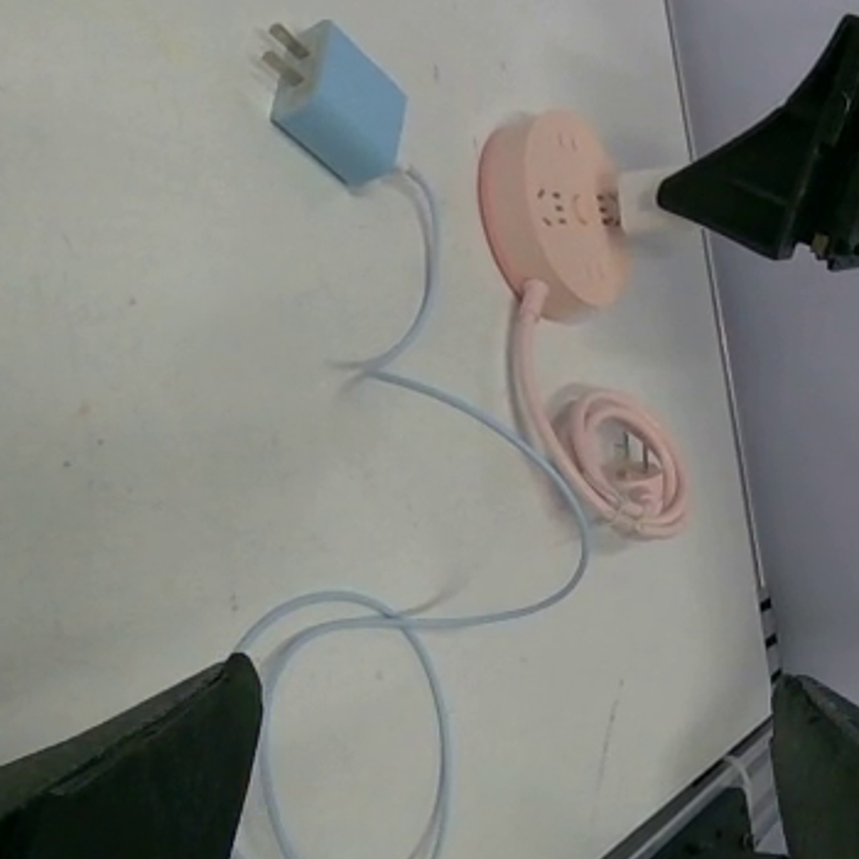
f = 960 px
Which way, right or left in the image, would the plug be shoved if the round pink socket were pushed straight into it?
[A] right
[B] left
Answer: B
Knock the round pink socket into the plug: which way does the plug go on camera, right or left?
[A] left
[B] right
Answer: A
